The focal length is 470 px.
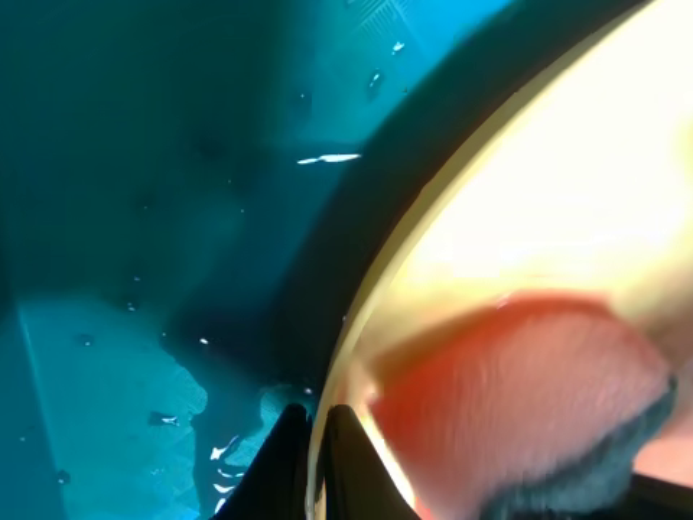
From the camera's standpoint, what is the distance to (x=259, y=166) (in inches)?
2.85

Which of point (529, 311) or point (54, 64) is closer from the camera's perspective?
point (54, 64)

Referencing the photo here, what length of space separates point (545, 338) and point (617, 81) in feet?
0.148

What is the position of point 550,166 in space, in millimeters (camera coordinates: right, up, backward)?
(35, 16, -82)

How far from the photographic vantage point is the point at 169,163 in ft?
0.228

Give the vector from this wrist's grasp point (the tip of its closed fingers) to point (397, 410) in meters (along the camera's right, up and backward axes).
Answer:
(0.017, 0.005, 0.005)

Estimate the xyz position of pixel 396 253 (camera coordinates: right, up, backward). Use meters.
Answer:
(0.009, 0.001, -0.084)

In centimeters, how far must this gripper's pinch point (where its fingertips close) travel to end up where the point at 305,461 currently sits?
2.2

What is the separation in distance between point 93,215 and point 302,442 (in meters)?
0.049

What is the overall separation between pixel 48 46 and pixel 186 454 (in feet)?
0.264

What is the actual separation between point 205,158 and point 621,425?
8.3cm

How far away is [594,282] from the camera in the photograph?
9.4 centimetres

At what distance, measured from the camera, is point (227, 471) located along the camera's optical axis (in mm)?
103

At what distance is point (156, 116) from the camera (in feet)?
0.216

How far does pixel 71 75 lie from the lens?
2.40 inches

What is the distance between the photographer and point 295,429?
0.079 metres

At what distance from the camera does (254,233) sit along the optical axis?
0.078 metres

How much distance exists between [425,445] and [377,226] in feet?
0.130

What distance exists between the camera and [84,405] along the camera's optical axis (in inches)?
3.41

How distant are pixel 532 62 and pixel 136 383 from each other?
0.088m

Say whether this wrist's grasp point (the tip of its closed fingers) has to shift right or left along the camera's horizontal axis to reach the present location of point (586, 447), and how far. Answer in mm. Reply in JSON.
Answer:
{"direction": "right", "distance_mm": 48}

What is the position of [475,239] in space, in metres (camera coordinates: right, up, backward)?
(0.023, 0.004, -0.085)

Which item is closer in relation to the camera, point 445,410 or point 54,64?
point 54,64

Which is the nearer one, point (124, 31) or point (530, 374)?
point (124, 31)
